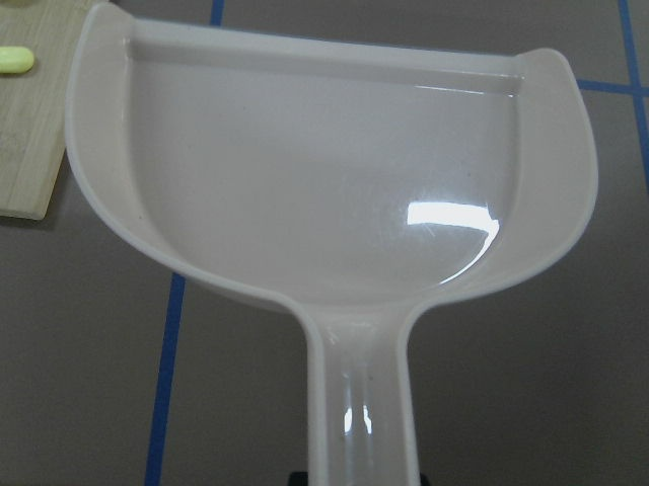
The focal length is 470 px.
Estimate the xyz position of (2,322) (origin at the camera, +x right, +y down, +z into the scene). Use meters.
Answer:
(-0.234, 0.056, 0.341)

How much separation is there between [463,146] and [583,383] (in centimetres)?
25.2

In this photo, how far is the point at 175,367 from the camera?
34.6 cm

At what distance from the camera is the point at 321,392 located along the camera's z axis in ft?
0.43

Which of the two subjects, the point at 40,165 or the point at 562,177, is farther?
the point at 40,165

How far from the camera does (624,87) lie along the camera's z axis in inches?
18.09

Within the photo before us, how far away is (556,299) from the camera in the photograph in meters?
0.39

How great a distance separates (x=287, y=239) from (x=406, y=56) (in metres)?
0.11

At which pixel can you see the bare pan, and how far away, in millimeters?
(335, 193), 222 millimeters

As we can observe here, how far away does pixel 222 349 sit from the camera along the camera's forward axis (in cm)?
35.2

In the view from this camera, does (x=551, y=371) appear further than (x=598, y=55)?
No

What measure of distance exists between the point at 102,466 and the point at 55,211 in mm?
192

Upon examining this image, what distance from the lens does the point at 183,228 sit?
203 mm

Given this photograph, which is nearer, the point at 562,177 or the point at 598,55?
the point at 562,177

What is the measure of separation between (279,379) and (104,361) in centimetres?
12.7

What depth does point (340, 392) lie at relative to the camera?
0.448ft

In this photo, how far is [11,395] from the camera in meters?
0.33

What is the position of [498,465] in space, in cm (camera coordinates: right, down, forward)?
(12.9, 16.4, 35.1)
